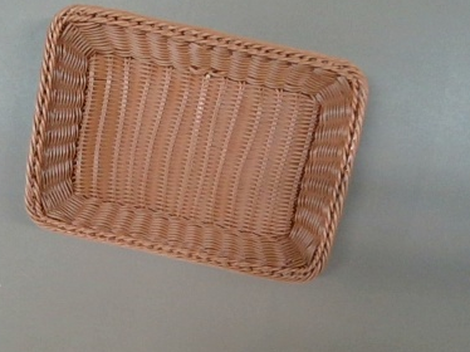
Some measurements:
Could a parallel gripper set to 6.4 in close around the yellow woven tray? nope
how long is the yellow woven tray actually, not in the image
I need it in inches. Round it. 13
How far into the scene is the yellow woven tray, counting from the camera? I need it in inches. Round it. 23
